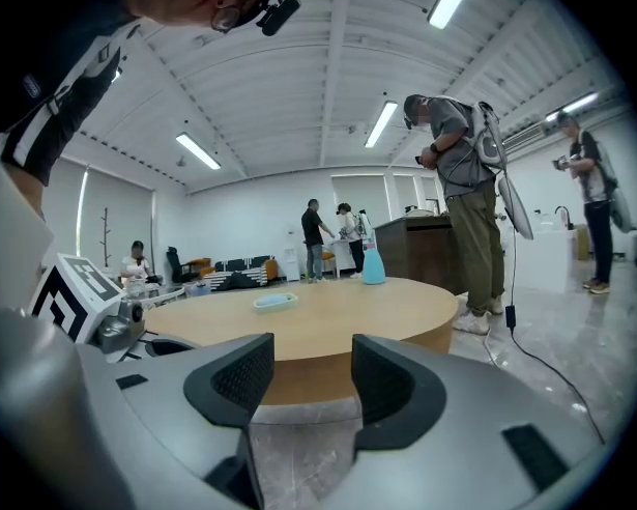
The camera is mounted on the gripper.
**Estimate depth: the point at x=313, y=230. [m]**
2.79

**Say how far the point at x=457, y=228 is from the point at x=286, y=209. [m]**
3.39

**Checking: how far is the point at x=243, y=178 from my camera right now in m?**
3.47

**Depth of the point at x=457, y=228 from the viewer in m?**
0.72

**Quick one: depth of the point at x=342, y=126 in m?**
2.45

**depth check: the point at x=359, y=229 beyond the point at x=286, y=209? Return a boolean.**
False

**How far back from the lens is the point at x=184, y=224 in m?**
3.31

